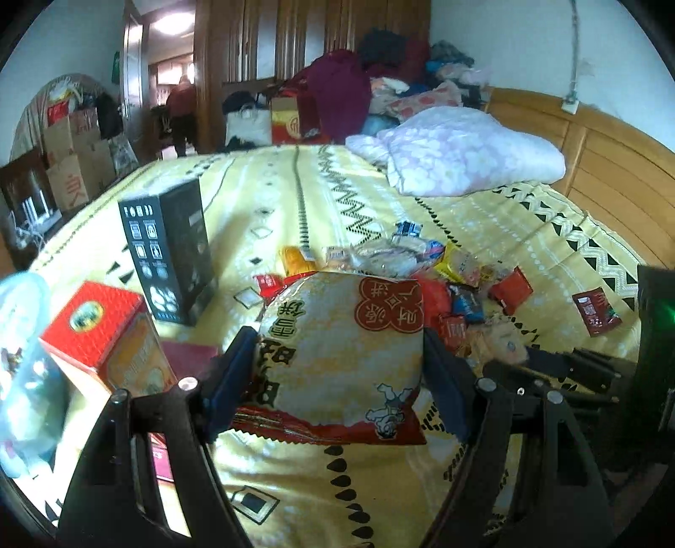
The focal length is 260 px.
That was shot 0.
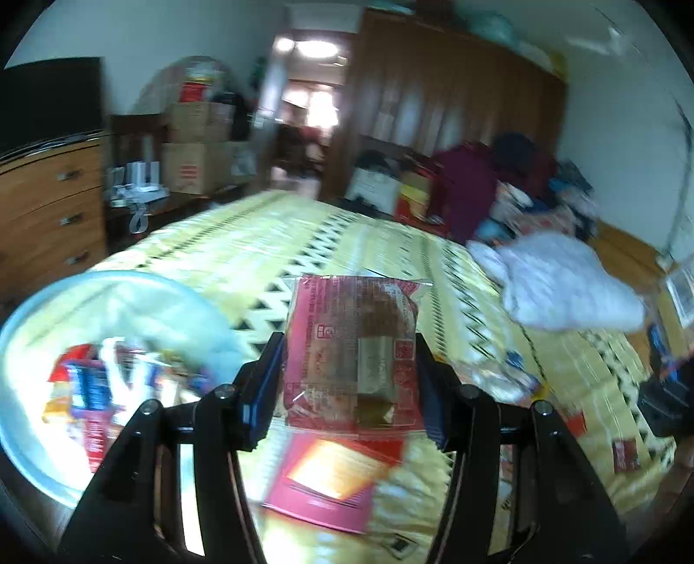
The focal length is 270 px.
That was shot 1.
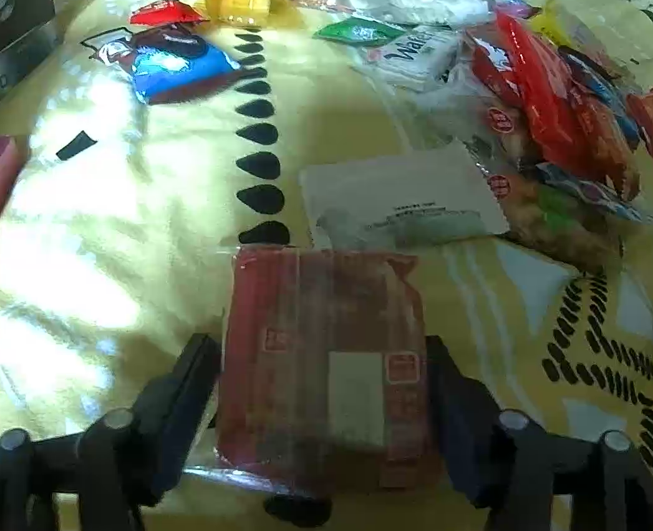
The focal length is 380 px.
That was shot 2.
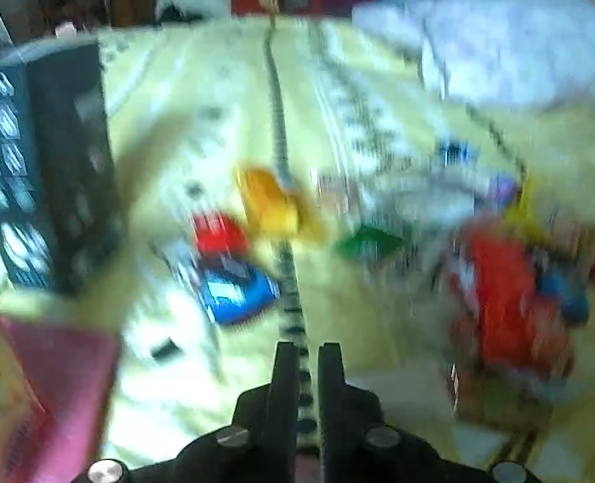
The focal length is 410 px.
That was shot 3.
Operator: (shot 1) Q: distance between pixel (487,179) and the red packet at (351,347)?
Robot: around 1833 millimeters
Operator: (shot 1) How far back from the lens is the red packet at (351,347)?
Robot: around 106 millimeters
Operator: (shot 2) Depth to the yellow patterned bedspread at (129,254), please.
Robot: around 124 millimeters
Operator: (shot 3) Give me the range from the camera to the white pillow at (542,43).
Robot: around 637 millimeters
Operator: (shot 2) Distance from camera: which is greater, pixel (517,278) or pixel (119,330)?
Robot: pixel (517,278)
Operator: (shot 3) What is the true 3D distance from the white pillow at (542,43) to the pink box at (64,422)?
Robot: around 918 millimeters
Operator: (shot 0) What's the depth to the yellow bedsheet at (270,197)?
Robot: around 674 millimeters
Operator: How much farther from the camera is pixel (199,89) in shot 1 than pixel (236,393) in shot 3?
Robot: 1015 millimeters
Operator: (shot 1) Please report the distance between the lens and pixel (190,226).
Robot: around 746 millimeters
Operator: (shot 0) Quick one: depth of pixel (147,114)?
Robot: around 1769 millimeters
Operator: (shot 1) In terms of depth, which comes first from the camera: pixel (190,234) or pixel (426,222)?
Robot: pixel (190,234)
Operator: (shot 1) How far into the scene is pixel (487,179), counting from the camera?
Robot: around 1511 millimeters
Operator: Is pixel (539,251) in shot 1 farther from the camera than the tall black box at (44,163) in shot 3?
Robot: yes
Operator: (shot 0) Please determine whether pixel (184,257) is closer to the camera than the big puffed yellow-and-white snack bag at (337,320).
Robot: no
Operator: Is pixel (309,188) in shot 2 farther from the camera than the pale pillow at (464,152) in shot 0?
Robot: no
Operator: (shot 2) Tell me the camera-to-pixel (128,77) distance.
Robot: around 170 millimeters
